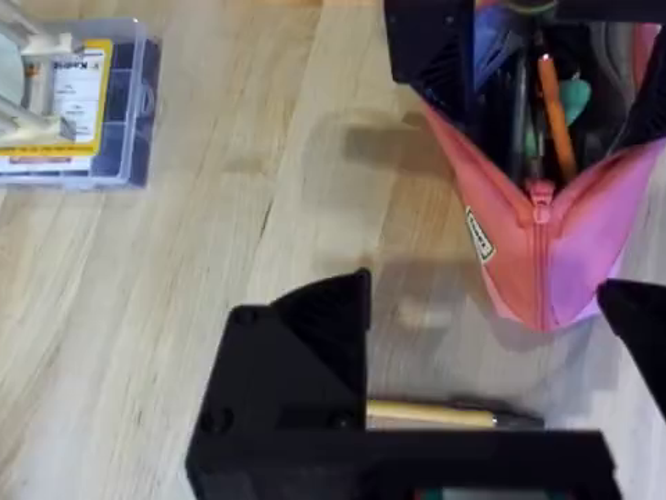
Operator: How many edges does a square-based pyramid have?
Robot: Eight edges
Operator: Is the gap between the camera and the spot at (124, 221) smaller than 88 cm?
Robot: Yes.
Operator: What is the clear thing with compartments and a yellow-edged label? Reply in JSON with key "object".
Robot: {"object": "plastic organizer box"}
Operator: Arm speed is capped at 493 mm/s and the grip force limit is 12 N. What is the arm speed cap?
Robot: 493 mm/s
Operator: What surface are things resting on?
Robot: They are on a light wooden tabletop.
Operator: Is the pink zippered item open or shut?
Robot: It is open.
